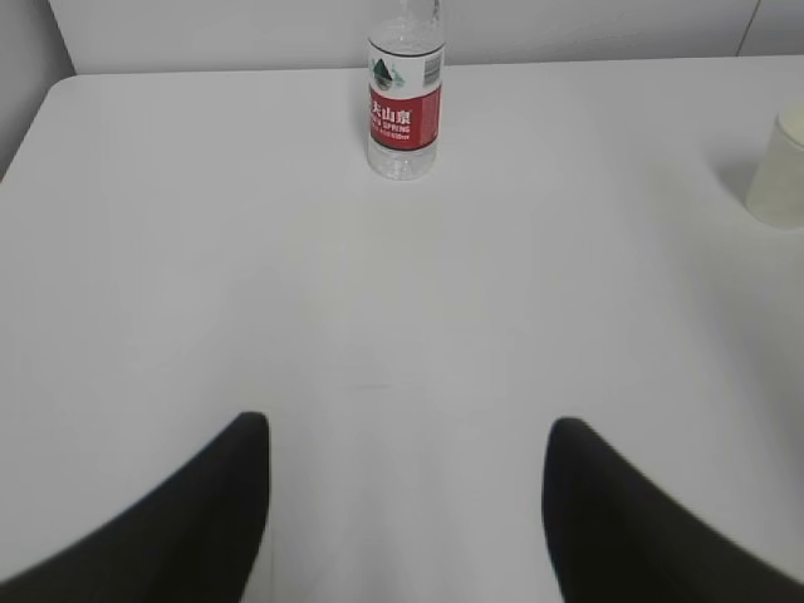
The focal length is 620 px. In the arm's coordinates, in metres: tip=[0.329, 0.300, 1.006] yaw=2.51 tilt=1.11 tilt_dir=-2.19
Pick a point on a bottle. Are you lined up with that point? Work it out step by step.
Bottle: pixel (405, 102)
Spot straight below the gripper: below the picture
Offset right in the picture ~ -0.006 m
Offset up in the picture ~ 0.383 m
Picture right, in the arm's axes = (cos(yaw), sin(yaw)) = (cos(2.51), sin(2.51)) = (-0.807, 0.590)
Picture up, in the arm's axes = (-sin(yaw), cos(yaw)) = (-0.590, -0.807)
Move = offset right * picture right + offset up * picture up = -0.006 * (-0.807, 0.590) + 0.383 * (-0.590, -0.807) = (-0.221, -0.313) m
New position = tip + move = (0.329, 0.300) + (-0.221, -0.313) = (0.108, -0.013) m
Length of the move = sqrt((-0.221)**2 + (-0.313)**2) = 0.383 m
Lined up (within 0.02 m)? 0.383 >= 0.02, so no
